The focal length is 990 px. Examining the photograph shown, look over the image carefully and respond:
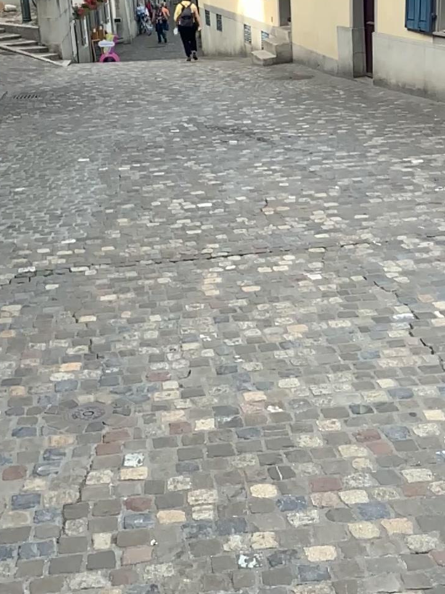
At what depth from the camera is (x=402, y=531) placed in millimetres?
3036

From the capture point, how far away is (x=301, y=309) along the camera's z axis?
16.1 feet

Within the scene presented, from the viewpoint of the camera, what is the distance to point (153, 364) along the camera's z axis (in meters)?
4.35

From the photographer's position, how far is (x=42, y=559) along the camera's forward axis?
2.97 meters

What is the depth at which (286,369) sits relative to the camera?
424cm

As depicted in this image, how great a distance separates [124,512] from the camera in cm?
321

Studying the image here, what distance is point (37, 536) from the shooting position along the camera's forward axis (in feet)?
10.2

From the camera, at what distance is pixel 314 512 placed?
3158 mm

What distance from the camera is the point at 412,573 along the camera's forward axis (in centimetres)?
282
